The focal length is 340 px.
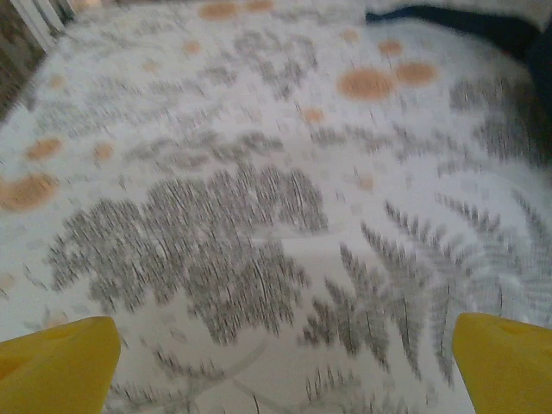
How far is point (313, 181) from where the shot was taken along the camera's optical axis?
0.664 ft

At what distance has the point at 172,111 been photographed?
0.25m

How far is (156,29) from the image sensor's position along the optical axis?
0.32 meters

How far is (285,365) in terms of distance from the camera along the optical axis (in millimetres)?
146

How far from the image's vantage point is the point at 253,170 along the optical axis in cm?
21.0

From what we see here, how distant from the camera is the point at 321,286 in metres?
0.17

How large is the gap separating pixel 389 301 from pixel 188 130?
0.17 metres

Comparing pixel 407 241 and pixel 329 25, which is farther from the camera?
pixel 329 25

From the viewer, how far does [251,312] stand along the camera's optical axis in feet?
0.53

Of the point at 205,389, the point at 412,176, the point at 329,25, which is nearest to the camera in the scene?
the point at 205,389

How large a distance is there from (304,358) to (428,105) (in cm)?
18.8

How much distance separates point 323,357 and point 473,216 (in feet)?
0.36

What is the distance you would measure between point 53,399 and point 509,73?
1.034ft

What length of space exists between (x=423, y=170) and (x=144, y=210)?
16.9 centimetres

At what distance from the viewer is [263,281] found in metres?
0.17

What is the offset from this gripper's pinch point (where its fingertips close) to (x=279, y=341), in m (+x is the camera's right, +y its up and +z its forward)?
(-0.002, -0.026, 0.058)

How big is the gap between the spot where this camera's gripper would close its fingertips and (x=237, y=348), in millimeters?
68

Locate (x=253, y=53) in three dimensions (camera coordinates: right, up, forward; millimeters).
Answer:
(-22, 132, 285)

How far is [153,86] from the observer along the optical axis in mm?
267

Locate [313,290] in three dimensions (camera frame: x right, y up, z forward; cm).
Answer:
(1.7, -4.0, 16.4)

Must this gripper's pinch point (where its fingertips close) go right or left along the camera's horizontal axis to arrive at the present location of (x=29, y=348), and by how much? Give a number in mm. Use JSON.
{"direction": "left", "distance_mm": 57}

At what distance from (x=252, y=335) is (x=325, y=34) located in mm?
260

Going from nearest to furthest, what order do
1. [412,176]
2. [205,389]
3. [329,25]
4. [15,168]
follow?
[205,389] < [412,176] < [15,168] < [329,25]

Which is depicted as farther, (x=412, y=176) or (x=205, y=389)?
(x=412, y=176)

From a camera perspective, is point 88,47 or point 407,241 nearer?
point 407,241

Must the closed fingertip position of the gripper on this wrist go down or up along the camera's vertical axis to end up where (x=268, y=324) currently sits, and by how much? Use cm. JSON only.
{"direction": "down", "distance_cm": 2.0}

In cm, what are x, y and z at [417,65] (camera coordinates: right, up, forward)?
(10.8, 11.1, 26.0)
